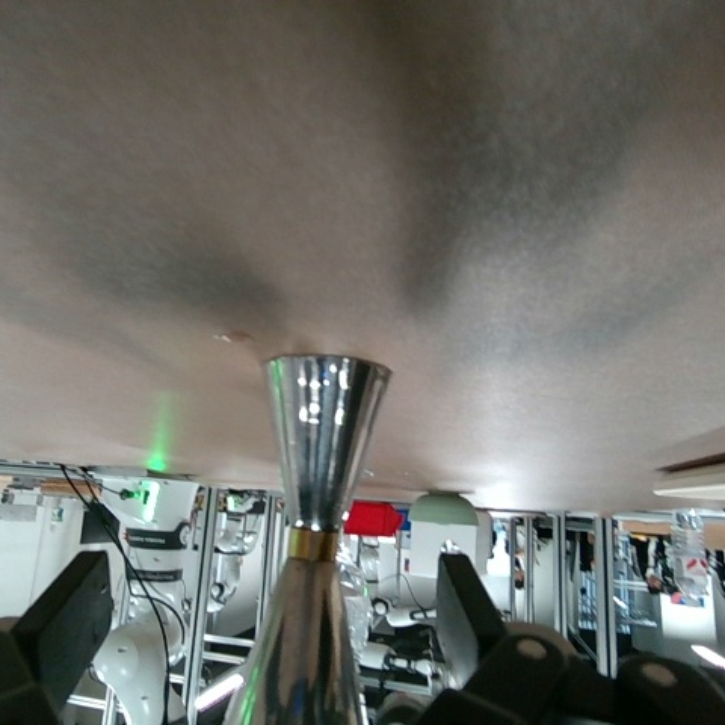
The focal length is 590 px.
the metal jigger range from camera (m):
0.15
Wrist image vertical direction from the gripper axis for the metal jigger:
down
